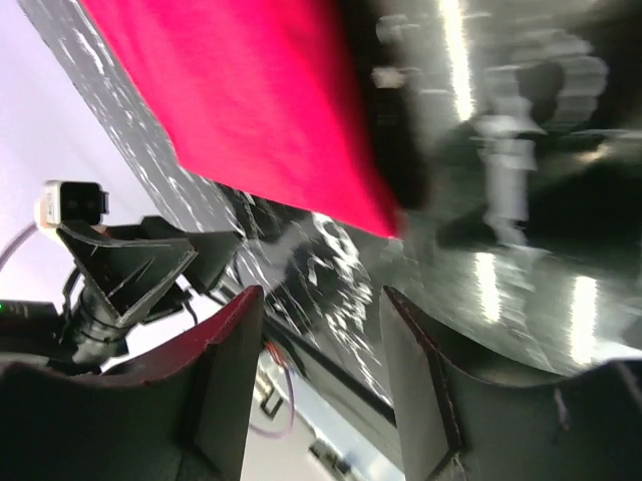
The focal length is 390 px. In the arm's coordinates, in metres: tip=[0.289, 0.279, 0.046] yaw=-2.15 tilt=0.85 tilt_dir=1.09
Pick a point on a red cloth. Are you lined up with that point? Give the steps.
Red cloth: at (246, 80)
Where the gripper would land if it went straight down: (388, 242)
Gap right in the picture: about -0.060 m
Gap up in the picture: about 0.054 m
Picture right, in the arm's axes = (cos(yaw), sin(yaw)) = (cos(-2.15), sin(-2.15)) = (-0.547, -0.837)
Picture up, in the arm's axes = (-sin(yaw), cos(yaw)) = (0.837, -0.547)
Move = gap right * picture right + gap up * picture up = -0.060 * (-0.547, -0.837) + 0.054 * (0.837, -0.547) = (0.078, 0.021) m
Target = tip + move = (0.289, 0.279) + (0.078, 0.021) = (0.367, 0.300) m
Distance to move = sqrt(0.078^2 + 0.021^2) = 0.081 m
Lined up (within 0.02 m)? 0.081 >= 0.02, so no
